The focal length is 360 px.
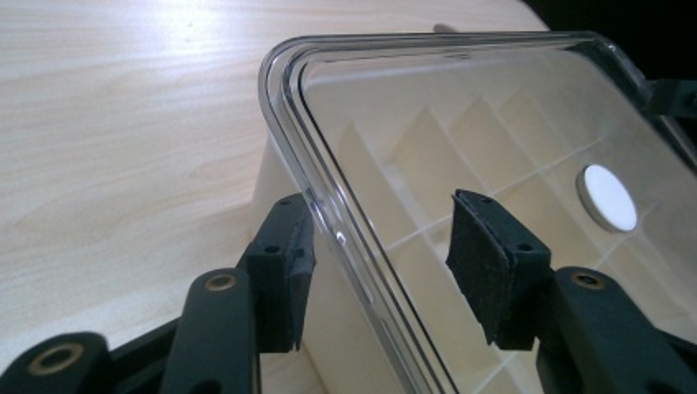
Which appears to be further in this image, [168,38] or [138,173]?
[168,38]

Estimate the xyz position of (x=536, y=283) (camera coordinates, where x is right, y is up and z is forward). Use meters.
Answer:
(0.038, -0.017, 0.072)

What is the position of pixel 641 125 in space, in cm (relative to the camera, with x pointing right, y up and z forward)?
(22.0, 5.4, 26.6)

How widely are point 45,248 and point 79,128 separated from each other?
0.201 feet

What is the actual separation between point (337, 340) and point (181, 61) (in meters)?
0.190

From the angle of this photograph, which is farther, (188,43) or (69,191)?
(188,43)

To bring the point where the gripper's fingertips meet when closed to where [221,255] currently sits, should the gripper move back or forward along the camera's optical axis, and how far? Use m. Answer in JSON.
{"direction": "forward", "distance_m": 0.057}

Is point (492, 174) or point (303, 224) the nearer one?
point (303, 224)

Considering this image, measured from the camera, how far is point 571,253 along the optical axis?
8.06 inches

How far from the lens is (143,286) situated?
151mm

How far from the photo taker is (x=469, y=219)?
89mm

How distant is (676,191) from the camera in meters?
0.258

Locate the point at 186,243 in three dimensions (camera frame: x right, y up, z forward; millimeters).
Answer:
(-76, -22, 166)

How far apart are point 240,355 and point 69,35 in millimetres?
226

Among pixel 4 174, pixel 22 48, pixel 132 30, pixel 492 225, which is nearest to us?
pixel 492 225

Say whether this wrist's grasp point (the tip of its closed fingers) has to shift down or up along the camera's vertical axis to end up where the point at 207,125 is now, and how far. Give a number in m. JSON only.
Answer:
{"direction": "up", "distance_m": 0.048}

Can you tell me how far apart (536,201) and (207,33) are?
9.21 inches

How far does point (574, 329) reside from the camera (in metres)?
0.058

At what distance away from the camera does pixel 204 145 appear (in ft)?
0.639

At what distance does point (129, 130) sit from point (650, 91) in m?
0.356

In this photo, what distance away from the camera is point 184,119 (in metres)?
0.197

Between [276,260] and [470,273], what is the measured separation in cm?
4.9

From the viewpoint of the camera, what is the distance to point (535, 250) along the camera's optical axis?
7.1cm

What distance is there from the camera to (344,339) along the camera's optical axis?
4.34 inches

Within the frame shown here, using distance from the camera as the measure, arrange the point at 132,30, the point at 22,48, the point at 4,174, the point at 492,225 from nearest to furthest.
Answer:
the point at 492,225
the point at 4,174
the point at 22,48
the point at 132,30

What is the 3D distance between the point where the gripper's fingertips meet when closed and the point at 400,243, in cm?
4.0

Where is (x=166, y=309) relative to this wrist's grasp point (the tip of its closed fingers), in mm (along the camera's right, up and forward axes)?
(-87, -40, 37)
